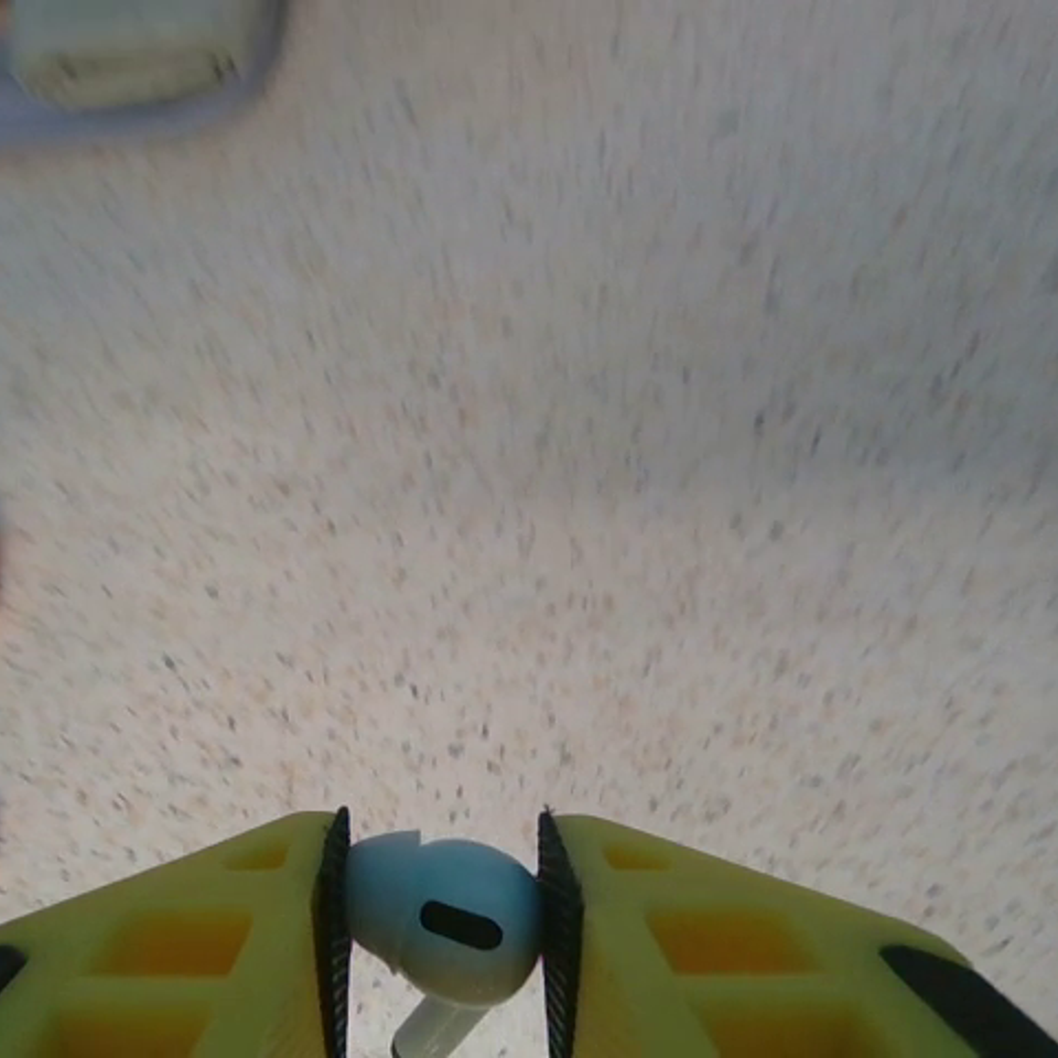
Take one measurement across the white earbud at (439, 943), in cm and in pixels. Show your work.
Actual size ~ 1.7 cm
Endpoints: (365, 947), (539, 938)
Apparent size = sqrt((539 - 365)**2 + (947 - 938)**2) = 174 px
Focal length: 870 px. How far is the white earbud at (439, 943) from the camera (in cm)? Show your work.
Depth = focal length * actual size / apparent size = 870 * 1.7 / 174 = 8.5 cm
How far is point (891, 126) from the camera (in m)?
0.25
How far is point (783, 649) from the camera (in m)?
0.24
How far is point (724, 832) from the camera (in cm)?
23.1
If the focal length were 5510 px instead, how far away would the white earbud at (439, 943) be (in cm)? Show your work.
Depth = focal length * actual size / apparent size = 5510 * 1.7 / 174 = 53.8 cm
